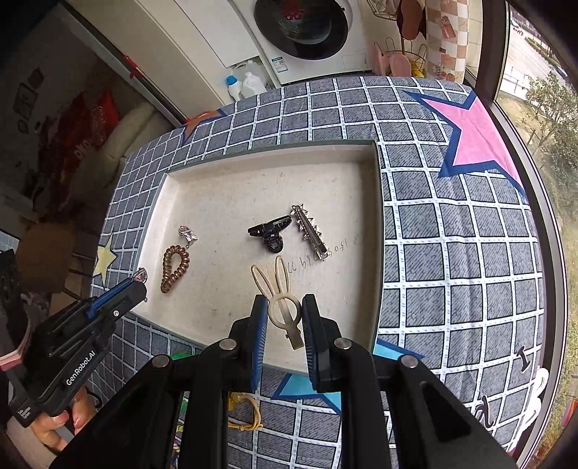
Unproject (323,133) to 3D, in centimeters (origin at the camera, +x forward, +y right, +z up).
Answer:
(24.9, 5.1, 14.1)

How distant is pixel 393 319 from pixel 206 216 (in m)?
0.241

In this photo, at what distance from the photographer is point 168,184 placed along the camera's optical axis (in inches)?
11.72

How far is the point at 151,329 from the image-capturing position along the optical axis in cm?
25.6

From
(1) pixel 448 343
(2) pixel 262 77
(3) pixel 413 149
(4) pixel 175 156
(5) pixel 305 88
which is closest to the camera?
(1) pixel 448 343

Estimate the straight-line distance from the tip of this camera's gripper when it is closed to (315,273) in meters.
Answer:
0.076

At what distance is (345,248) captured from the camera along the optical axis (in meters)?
0.196

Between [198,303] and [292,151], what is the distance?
19.9 centimetres

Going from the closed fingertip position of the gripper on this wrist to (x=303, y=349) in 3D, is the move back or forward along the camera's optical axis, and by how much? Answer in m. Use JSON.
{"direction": "forward", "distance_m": 0.055}

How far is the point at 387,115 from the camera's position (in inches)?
8.87

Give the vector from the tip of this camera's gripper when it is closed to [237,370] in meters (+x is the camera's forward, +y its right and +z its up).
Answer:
(-0.063, -0.017, -0.006)

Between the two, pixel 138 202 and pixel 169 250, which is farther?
pixel 138 202

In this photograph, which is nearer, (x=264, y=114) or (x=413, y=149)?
(x=413, y=149)

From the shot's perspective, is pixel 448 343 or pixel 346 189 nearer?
pixel 448 343

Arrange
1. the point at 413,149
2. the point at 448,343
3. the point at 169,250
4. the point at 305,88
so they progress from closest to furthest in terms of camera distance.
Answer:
the point at 448,343, the point at 413,149, the point at 169,250, the point at 305,88

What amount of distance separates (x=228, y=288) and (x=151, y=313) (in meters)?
0.137

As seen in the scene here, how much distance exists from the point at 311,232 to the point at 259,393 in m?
0.167

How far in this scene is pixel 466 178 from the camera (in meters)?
0.169

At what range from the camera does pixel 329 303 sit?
187 millimetres

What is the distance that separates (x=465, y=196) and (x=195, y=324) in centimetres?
32.5

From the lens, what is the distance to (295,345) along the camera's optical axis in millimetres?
124

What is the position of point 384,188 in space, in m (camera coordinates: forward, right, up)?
(0.203, 0.103, 0.058)

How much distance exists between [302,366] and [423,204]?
182mm

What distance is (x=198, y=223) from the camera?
0.272 meters

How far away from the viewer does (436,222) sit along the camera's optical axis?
0.171 m

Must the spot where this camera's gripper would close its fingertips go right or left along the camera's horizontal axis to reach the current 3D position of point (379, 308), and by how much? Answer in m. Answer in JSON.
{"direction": "right", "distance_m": 0.068}

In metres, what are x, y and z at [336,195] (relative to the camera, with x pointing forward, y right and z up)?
(0.215, 0.054, 0.051)
